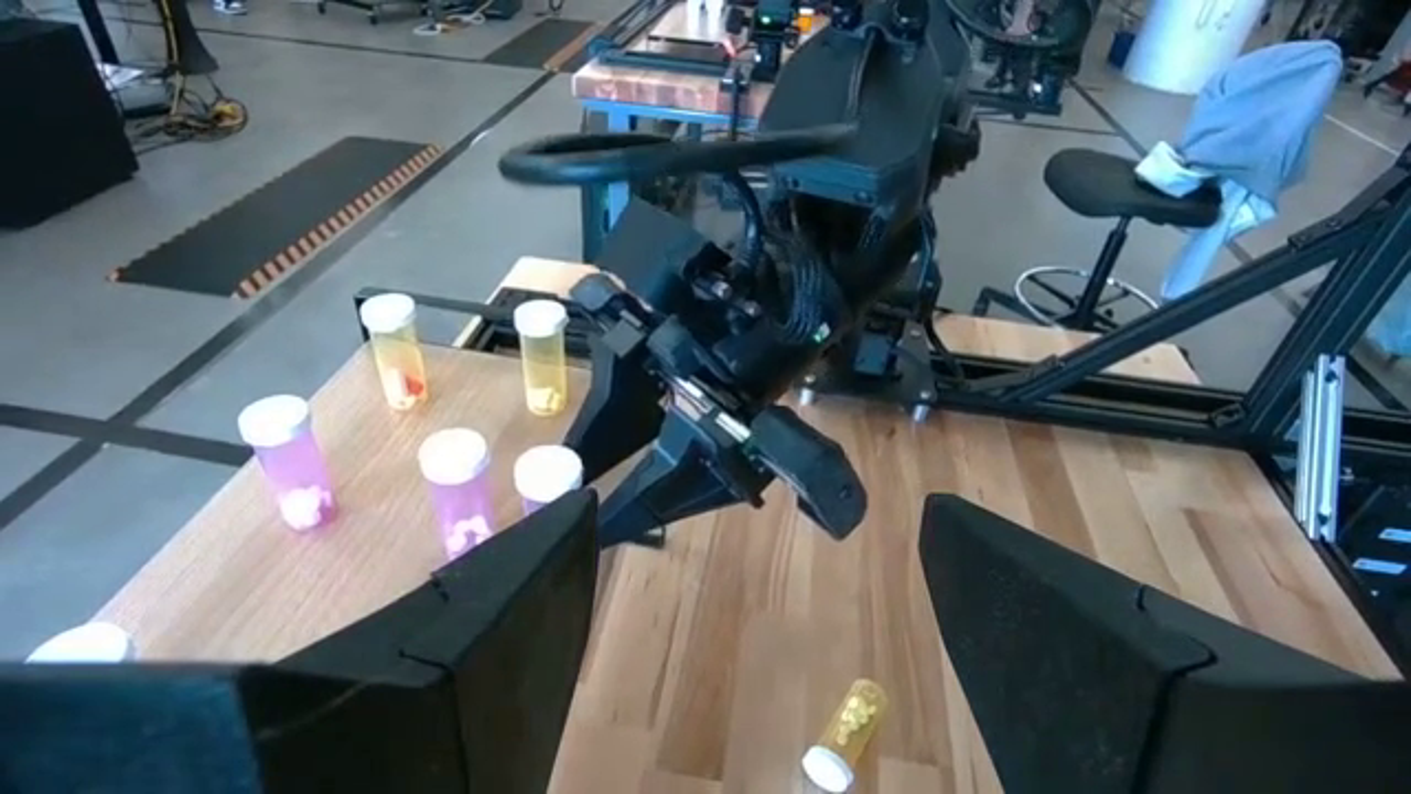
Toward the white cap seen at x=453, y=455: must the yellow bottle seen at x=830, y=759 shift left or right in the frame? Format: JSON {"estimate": "left"}
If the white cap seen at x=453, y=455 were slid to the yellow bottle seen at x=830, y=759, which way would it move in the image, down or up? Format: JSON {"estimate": "down"}
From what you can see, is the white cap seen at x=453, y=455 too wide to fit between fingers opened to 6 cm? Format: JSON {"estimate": false}
